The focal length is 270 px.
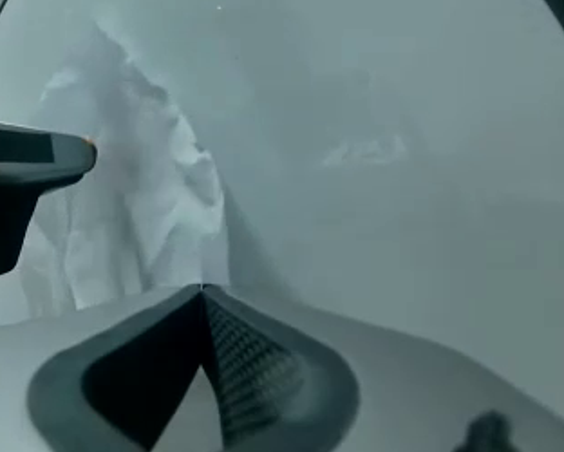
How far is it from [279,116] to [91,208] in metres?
0.175

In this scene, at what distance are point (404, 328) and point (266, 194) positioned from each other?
0.094 meters

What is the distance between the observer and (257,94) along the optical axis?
0.135 m

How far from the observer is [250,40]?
0.131 meters

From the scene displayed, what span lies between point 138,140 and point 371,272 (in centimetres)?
16.4

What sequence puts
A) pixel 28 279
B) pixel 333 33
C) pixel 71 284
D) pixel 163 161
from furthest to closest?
pixel 28 279 > pixel 71 284 > pixel 163 161 > pixel 333 33

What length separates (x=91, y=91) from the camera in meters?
0.175

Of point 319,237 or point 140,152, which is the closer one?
point 319,237

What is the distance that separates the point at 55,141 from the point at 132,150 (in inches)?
2.18

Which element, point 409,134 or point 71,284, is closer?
point 409,134

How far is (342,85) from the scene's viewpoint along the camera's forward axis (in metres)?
0.123

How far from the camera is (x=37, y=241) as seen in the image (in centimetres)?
24.8

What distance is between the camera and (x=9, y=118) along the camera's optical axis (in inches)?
9.91

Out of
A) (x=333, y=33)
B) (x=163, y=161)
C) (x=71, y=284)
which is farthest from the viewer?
(x=71, y=284)

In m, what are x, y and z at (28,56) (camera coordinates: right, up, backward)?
(-0.343, 0.220, -0.218)

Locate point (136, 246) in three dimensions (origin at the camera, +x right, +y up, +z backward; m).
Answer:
(-0.097, -0.018, -0.171)

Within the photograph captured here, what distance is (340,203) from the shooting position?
0.134m

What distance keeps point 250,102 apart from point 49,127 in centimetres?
23.1

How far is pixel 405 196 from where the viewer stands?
4.92 inches

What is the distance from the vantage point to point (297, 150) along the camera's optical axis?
136mm

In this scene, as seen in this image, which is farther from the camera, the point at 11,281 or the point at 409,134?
the point at 11,281

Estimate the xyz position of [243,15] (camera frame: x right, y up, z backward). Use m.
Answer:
(-0.016, 0.121, -0.128)

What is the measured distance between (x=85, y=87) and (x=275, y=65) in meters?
0.180
